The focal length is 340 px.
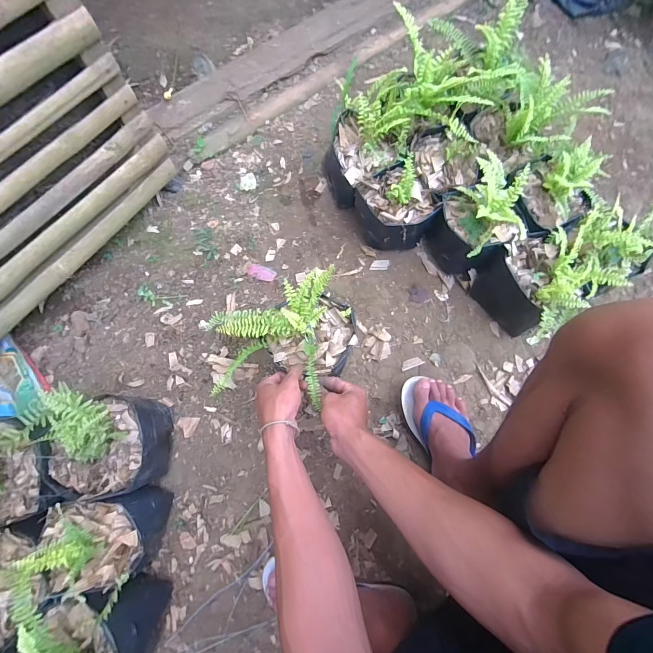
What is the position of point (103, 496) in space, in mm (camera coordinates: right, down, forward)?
(-345, 262, 524)

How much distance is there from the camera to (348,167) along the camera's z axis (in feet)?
2.291

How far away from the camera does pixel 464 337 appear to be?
70.2 centimetres

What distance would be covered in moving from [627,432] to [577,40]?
122.9 cm

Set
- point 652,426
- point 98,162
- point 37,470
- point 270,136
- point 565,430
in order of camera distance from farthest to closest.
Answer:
point 270,136 > point 98,162 > point 37,470 > point 565,430 > point 652,426

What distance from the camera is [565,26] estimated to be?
957mm

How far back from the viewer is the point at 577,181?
63.6cm

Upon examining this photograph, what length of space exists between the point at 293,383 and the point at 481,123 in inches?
26.44

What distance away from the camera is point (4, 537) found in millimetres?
519

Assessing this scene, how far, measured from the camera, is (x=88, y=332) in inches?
28.16

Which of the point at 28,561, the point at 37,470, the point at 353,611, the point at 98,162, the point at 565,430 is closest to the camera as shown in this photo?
the point at 565,430

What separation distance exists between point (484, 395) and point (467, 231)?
1.064 feet

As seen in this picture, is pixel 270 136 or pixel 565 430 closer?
pixel 565 430

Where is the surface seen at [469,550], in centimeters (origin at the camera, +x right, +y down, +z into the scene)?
(13.7, 21.3, 32.2)

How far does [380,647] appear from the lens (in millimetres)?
460

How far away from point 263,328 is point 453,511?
0.350 m

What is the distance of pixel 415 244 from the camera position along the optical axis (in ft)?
2.496

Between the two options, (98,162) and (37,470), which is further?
(98,162)

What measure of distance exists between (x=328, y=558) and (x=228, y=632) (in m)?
0.374

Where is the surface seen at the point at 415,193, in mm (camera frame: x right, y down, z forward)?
(178, -265, 676)

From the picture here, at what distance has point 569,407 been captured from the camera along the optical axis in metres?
0.288

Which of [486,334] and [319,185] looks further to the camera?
[319,185]

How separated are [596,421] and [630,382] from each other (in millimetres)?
42
